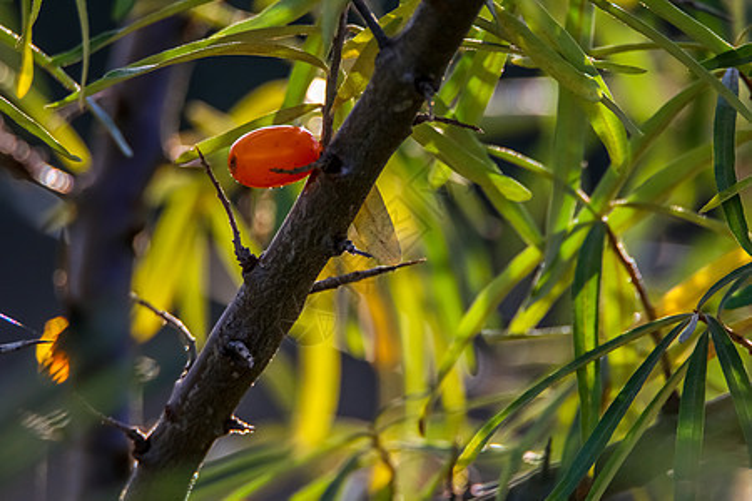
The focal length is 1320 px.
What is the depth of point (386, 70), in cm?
12.3
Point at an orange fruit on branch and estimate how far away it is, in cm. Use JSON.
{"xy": [273, 156], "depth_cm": 13.7}
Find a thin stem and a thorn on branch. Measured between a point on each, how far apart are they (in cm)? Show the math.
Thin stem: pixel (358, 276), depth ≈ 13.4 cm
Thorn on branch: pixel (236, 232), depth ≈ 13.5 cm
Difference in the image plane ≈ 1.3 cm
Depth difference = 13.5 − 13.4 = 0.1 cm
Distance = √(difference in the image plane² + depth difference²) = √(1.3² + 0.1²) = 1.3 cm
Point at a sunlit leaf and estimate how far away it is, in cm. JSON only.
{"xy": [555, 378], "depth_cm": 14.3}
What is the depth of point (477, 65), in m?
0.155
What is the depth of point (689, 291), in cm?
18.4
